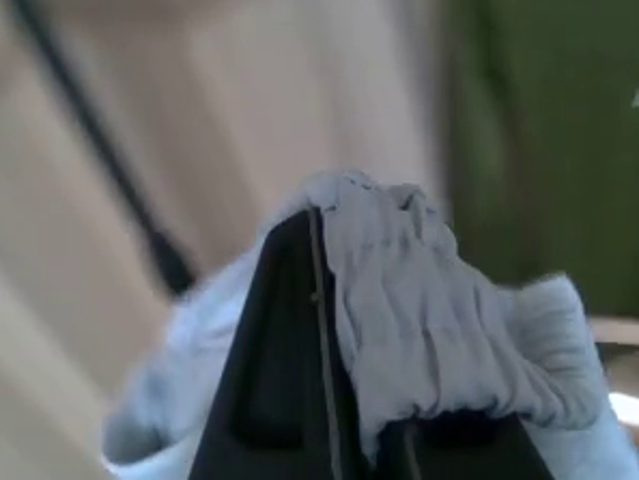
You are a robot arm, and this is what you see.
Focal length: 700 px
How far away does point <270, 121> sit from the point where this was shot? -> around 0.748 meters
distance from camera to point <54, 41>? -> around 0.426 meters
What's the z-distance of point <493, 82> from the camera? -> around 0.670 meters
